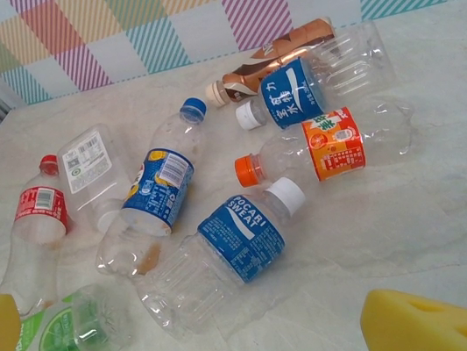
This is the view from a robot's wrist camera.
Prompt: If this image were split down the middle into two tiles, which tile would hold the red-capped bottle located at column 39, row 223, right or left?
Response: left

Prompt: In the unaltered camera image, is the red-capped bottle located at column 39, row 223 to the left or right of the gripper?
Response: left

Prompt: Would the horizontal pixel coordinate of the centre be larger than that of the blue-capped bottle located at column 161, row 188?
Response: yes

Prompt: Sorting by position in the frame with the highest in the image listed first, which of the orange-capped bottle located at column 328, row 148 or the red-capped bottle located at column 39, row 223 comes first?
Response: the orange-capped bottle

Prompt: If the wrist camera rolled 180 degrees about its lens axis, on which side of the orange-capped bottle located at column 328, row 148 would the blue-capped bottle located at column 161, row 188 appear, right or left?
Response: right

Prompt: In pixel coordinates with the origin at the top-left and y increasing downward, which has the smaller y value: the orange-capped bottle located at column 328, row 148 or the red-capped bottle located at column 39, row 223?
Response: the orange-capped bottle

